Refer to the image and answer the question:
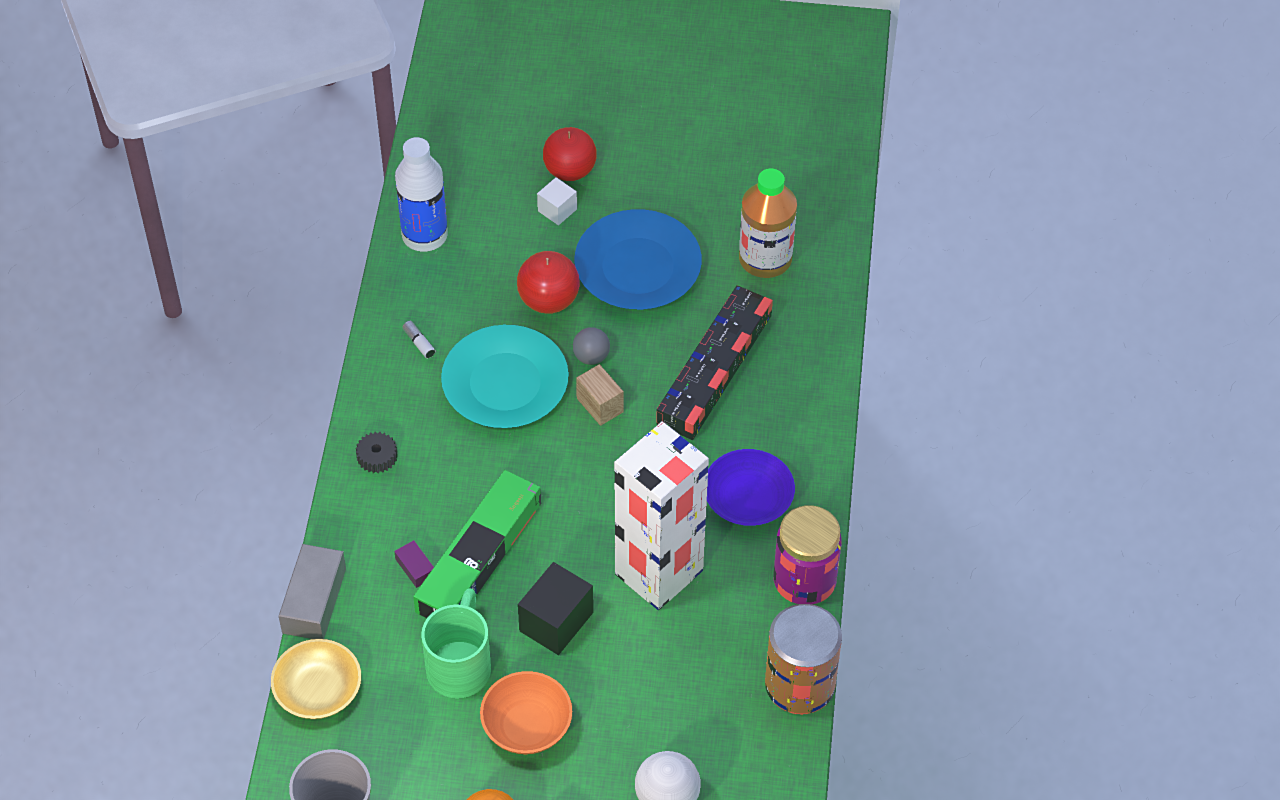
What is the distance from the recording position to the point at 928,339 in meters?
4.08

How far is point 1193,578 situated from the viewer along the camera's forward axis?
12.572ft

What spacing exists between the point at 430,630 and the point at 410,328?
16.86 inches

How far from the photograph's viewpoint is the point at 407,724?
8.848 feet

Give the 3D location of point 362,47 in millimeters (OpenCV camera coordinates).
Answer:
(-410, -520, 3813)

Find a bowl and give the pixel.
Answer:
(316,678)

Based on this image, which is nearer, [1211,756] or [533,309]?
[533,309]

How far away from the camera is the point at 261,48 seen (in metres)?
3.81

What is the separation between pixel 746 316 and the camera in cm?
296.6

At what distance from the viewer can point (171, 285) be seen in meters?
4.04

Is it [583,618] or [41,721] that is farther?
[41,721]

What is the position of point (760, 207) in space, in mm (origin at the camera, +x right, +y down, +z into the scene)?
(138, -220, 2953)

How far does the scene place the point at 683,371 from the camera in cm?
292.1

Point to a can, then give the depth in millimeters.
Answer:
[803, 658], 2619 millimeters

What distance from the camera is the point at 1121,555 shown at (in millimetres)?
3854

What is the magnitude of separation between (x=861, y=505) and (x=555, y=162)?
1.03m

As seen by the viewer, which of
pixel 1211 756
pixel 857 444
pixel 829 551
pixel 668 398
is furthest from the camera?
pixel 857 444

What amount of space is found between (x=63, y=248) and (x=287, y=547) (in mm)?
698

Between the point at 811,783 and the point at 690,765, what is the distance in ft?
0.45
